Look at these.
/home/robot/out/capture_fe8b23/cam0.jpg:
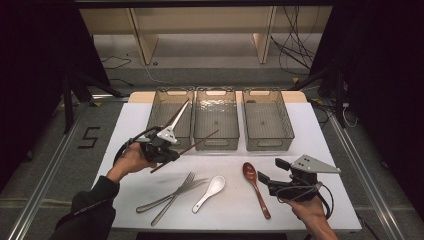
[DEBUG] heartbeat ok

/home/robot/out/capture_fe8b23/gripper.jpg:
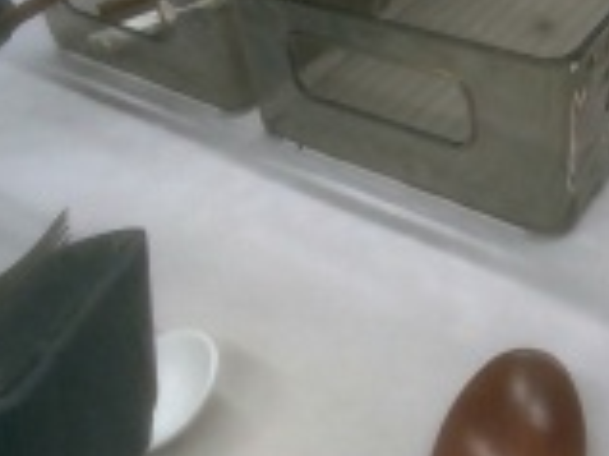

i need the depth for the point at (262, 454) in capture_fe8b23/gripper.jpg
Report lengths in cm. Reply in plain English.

Relative to the camera, the point at (262, 454) in capture_fe8b23/gripper.jpg sits at a depth of 25.8 cm.

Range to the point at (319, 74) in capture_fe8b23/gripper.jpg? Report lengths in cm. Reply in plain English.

The estimated depth of the point at (319, 74) in capture_fe8b23/gripper.jpg from the camera is 34.2 cm.

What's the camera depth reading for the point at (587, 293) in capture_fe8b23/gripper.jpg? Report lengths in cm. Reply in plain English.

The camera is separated from the point at (587, 293) in capture_fe8b23/gripper.jpg by 27.8 cm.

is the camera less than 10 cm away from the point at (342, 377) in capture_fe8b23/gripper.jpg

No.

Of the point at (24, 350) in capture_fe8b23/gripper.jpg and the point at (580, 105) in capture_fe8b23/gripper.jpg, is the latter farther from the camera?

Yes.

